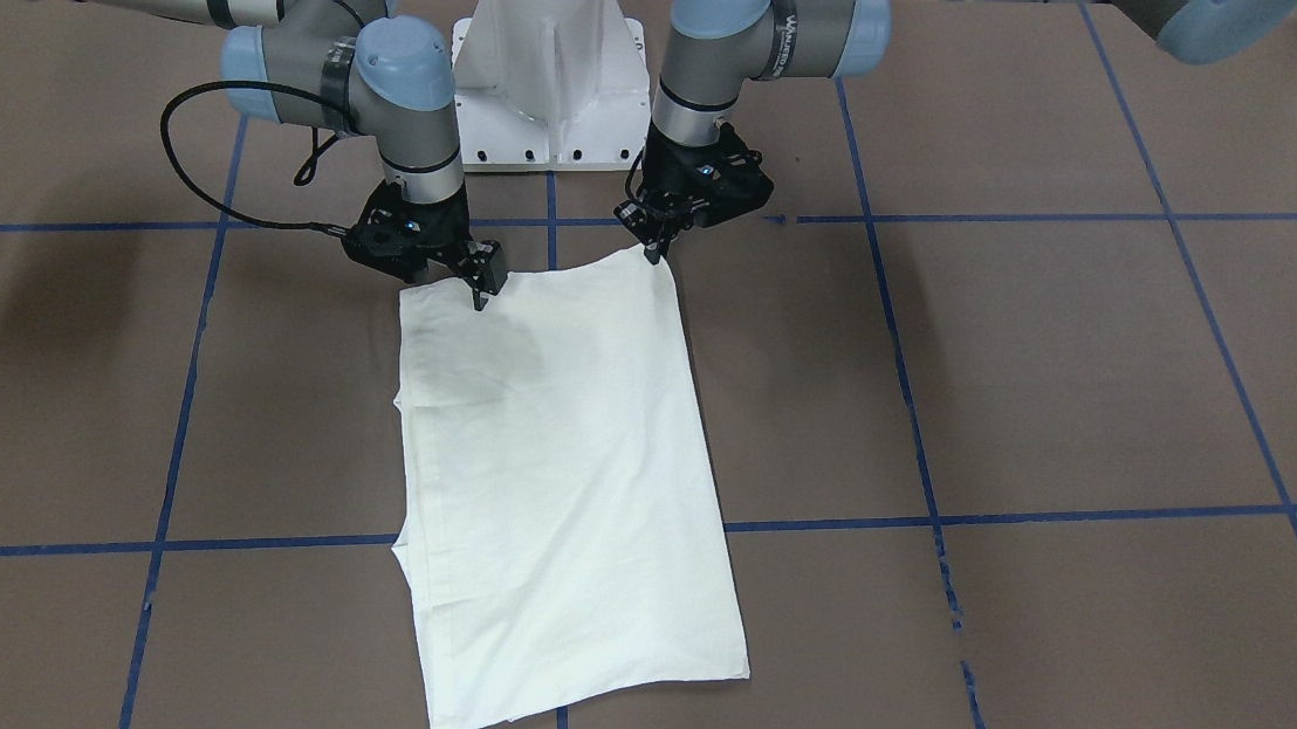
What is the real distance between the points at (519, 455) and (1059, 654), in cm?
58.3
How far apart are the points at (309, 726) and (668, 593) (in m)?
0.36
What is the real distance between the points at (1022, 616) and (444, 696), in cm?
57.8
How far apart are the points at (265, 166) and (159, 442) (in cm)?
38.0
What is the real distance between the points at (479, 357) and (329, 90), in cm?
32.2
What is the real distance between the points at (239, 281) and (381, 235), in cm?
28.9
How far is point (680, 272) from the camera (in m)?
0.96
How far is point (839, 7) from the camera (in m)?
0.69
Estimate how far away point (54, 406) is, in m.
0.87
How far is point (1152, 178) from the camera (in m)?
1.07
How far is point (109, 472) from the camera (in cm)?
84.2
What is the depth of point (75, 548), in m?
0.81
